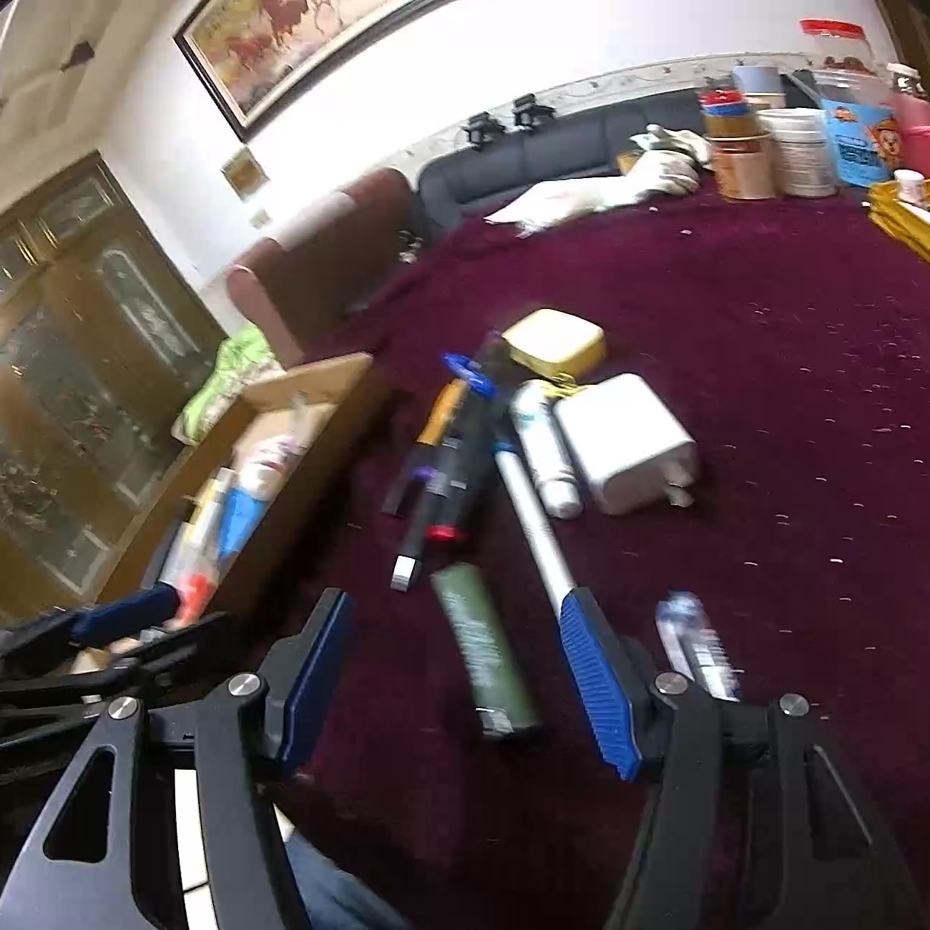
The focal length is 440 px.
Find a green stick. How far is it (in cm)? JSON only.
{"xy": [486, 655], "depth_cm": 15.6}
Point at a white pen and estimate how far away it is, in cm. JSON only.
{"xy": [532, 530], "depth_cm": 19.2}
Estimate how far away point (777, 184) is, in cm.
30.6
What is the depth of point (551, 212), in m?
0.499
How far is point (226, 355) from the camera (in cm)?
213.7
